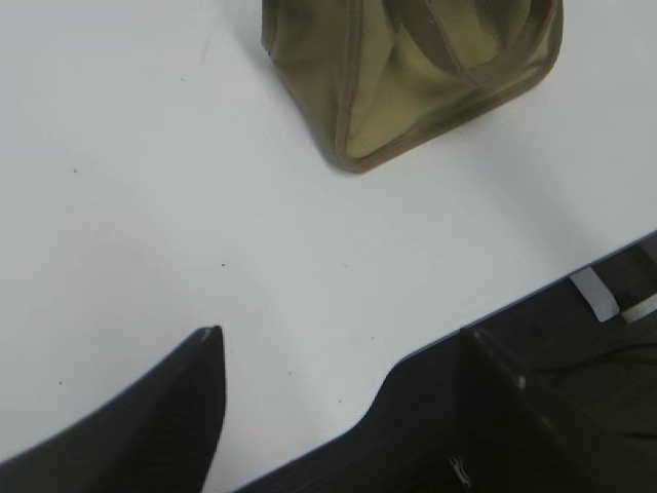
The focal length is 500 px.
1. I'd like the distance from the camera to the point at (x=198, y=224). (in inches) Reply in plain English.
I'd say 13.9 inches.
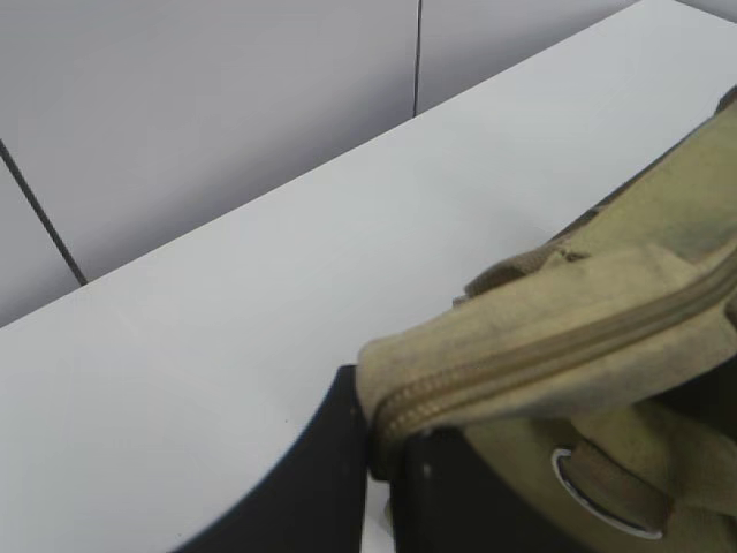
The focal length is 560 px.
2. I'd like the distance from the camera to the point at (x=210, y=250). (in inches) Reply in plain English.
I'd say 15.5 inches.
